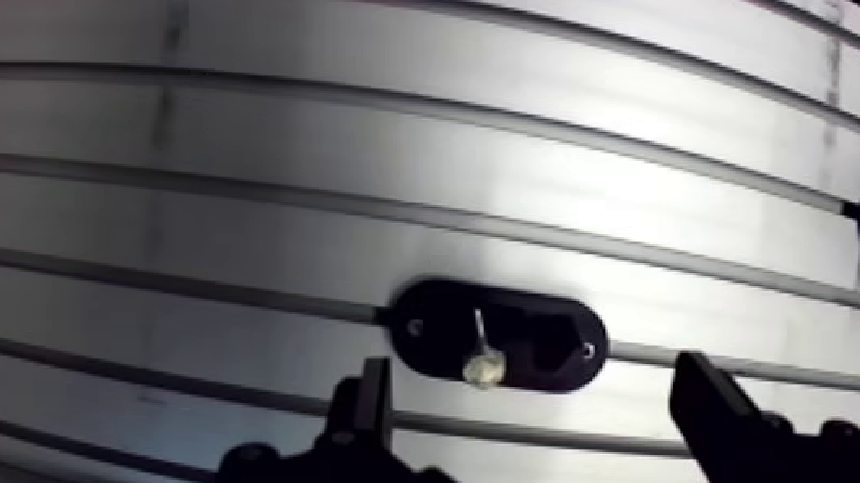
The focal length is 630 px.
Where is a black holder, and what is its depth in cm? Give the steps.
Position in the image: (431, 326)
Edge pixels: (375, 317), (609, 356)
Apparent span = √((609 − 375)² + (356 − 317)²) = 237 px
Real span ≈ 11.4 cm
Distance = focal length × real span ÷ apparent span = 630 × 11.4 ÷ 237 = 30.3 cm
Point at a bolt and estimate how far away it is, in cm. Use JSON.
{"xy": [480, 358], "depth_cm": 24.7}
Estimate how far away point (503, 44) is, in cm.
27.0
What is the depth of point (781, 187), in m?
0.298
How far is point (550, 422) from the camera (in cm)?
30.7
